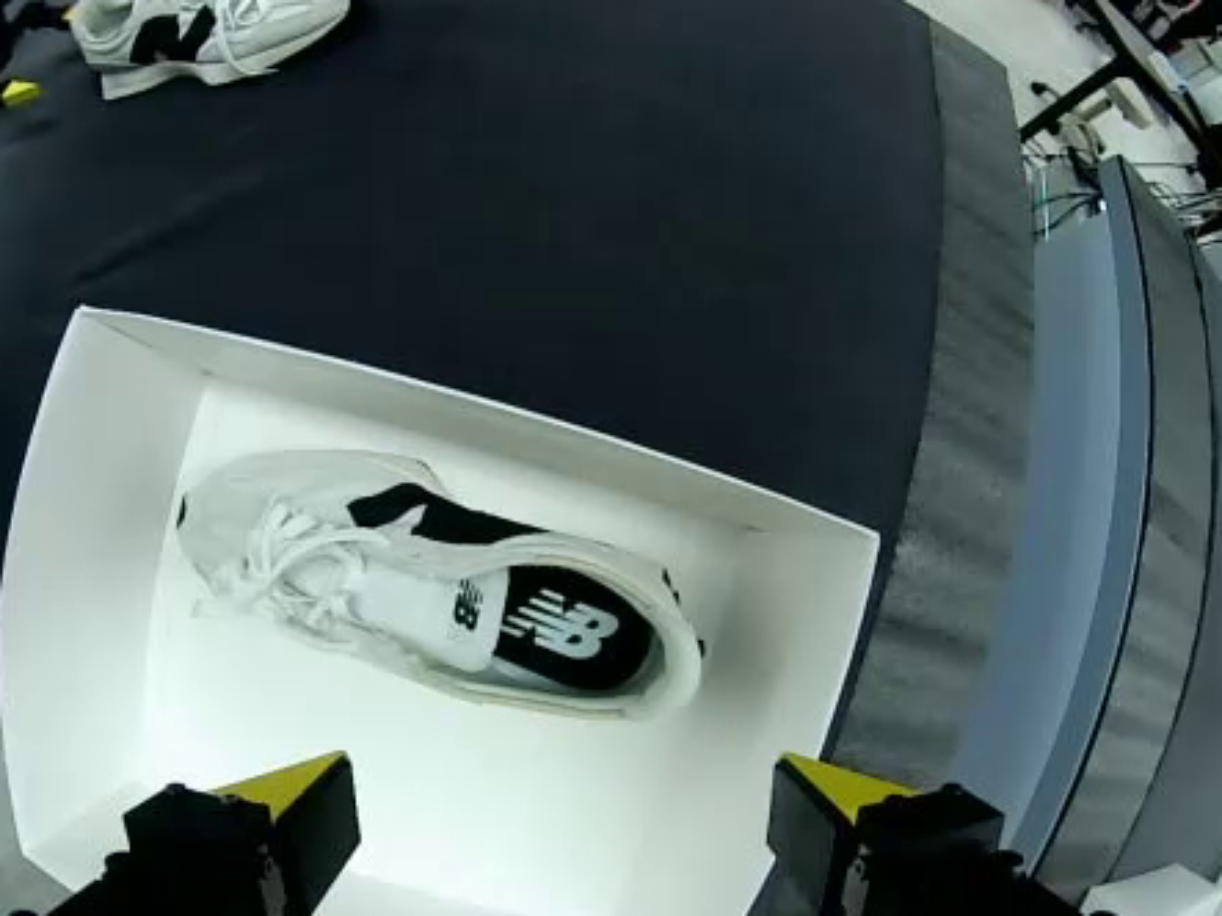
Prompt: What's the shoe at <340, 544>'s width?
Response: 8.4 centimetres.

